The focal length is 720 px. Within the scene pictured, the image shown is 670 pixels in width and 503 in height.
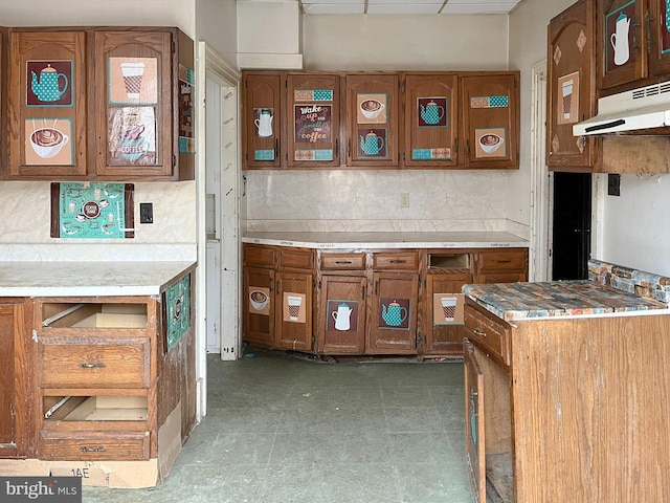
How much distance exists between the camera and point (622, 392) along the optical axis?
8.50 ft

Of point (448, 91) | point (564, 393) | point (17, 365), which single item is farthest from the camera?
point (448, 91)

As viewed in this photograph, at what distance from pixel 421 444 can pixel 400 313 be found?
1.70 meters

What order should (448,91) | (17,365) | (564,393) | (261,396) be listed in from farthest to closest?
1. (448,91)
2. (261,396)
3. (17,365)
4. (564,393)

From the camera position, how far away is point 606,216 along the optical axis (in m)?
3.44

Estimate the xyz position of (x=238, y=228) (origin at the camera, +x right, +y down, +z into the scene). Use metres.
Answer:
(-0.73, -0.17, 5.48)

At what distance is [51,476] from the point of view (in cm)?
325

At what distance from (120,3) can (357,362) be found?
117 inches

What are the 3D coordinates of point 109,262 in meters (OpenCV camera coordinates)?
(-1.23, 0.06, 3.95)

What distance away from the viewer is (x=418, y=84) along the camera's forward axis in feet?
18.2

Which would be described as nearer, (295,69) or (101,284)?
(101,284)

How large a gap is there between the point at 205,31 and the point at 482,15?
2.58 m

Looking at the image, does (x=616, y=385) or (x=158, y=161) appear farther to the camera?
(x=158, y=161)

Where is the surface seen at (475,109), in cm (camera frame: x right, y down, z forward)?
(108, -109, 554)

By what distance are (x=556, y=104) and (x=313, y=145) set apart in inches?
102

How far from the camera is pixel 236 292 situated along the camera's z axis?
5.49 m

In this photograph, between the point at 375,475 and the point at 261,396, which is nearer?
the point at 375,475

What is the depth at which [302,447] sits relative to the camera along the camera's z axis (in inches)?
146

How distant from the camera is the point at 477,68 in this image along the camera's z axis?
19.3 ft

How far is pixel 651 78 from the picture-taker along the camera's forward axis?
2502mm

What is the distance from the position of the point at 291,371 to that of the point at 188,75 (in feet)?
7.46

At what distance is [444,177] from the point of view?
599 centimetres

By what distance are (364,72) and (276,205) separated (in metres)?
1.31
